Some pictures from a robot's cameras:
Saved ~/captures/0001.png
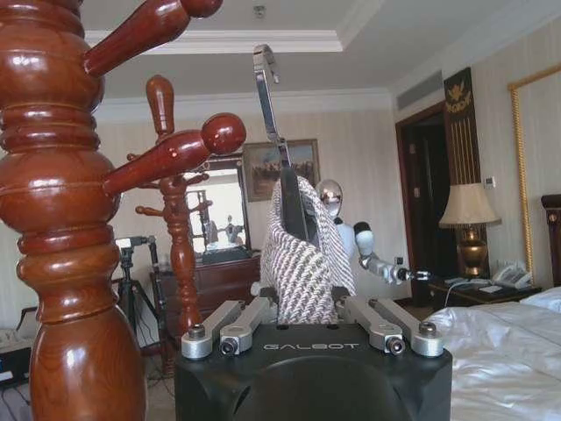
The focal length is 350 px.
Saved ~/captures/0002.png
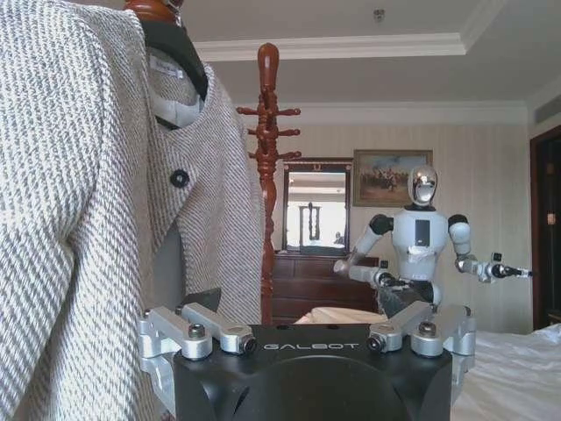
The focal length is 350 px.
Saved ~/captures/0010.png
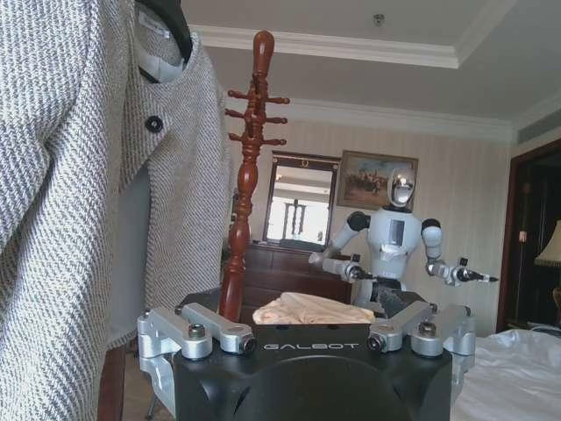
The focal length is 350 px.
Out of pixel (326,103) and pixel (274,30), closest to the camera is pixel (274,30).
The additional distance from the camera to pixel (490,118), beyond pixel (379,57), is 0.9 metres.
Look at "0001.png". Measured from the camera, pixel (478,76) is 2.7 metres away.
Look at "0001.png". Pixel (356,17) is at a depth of 2.4 metres.
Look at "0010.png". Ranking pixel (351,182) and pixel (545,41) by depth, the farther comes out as pixel (351,182).
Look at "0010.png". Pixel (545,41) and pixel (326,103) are 2.0 metres apart.
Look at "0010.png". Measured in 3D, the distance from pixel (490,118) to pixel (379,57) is 1.7 metres.
